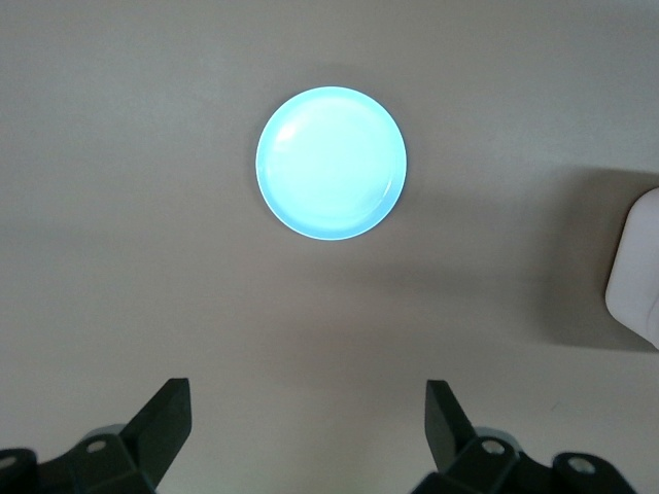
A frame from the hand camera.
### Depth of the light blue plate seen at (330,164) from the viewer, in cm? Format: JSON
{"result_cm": 50.2}

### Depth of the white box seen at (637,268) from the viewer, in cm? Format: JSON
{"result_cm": 49.8}

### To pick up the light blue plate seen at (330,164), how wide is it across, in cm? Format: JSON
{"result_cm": 18.6}

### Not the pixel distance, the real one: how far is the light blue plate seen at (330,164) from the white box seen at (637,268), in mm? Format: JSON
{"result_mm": 409}

